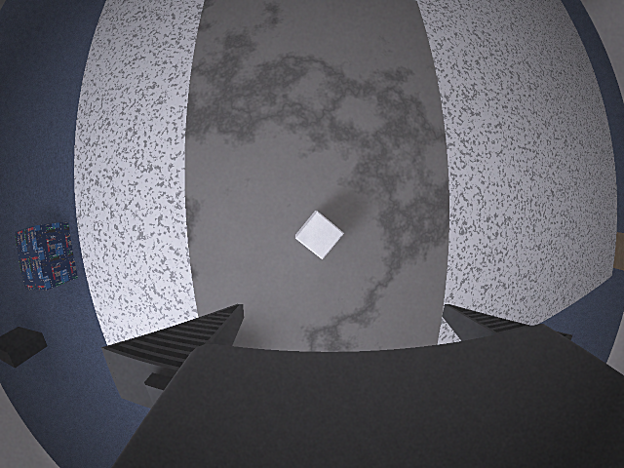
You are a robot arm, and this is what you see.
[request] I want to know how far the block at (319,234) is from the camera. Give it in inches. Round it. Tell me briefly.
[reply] About 9 inches.
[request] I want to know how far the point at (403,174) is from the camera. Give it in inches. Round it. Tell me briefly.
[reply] About 10 inches.
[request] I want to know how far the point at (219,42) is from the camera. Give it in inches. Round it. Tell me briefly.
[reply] About 9 inches.
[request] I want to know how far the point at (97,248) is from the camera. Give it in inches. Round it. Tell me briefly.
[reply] About 10 inches.
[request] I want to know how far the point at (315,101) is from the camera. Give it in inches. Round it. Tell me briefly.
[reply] About 10 inches.
